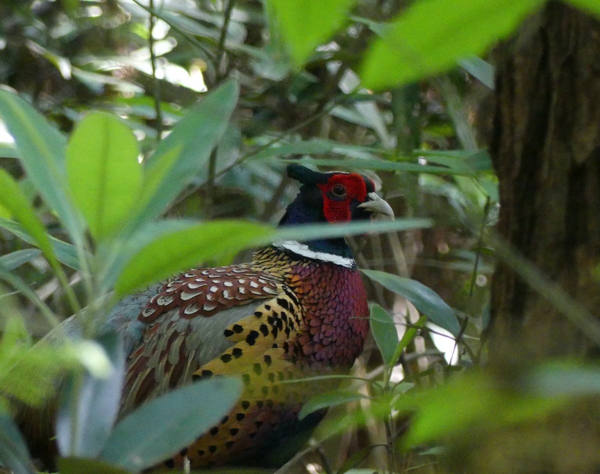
The camera sees the broad green leaf @ (188, 250) at a depth of 21 inches.
The distance from the camera to the ring-necked pheasant comes out to 40 inches.
The spot at (584, 265) is at a depth of 24 inches.
